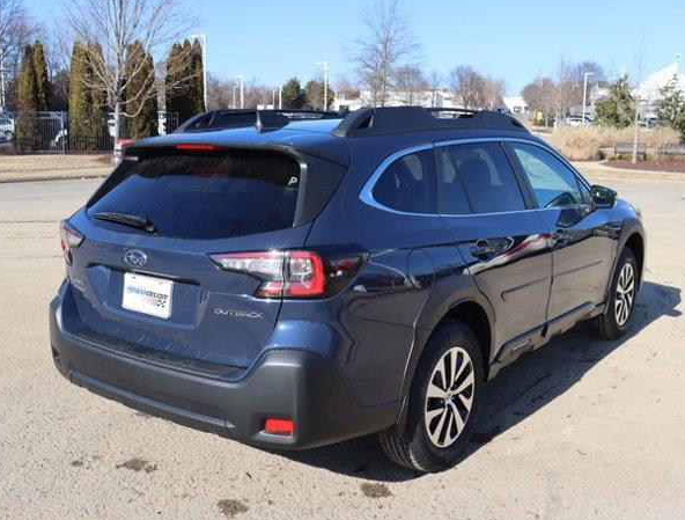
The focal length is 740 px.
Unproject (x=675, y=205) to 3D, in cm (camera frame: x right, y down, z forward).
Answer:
(739, -121, 1660)

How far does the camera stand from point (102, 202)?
386 centimetres

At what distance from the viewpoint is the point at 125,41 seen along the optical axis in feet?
89.2

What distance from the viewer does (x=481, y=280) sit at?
12.6 ft

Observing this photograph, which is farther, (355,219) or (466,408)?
(466,408)

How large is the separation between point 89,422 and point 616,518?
2.83 meters

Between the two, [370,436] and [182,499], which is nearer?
[182,499]

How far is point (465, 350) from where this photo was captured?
3.81 m

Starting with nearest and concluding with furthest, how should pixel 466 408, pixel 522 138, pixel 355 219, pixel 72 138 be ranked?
1. pixel 355 219
2. pixel 466 408
3. pixel 522 138
4. pixel 72 138

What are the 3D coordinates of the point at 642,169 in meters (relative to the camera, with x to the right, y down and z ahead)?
(11.54, -3.47, 28.71)

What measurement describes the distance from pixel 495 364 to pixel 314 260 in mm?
1640

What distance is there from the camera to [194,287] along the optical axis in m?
3.20

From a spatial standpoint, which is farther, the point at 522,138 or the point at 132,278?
the point at 522,138

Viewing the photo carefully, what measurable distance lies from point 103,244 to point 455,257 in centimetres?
170

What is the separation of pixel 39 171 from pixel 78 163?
348 centimetres

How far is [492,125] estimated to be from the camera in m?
4.64

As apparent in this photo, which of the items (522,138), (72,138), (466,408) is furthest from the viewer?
(72,138)

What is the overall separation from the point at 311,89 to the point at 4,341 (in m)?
71.7

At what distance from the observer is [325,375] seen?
9.90 ft

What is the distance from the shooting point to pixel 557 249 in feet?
15.3

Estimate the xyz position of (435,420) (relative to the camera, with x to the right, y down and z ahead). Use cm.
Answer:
(46, 80, 367)

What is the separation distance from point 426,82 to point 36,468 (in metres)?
49.1

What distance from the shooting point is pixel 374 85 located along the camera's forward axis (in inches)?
1495
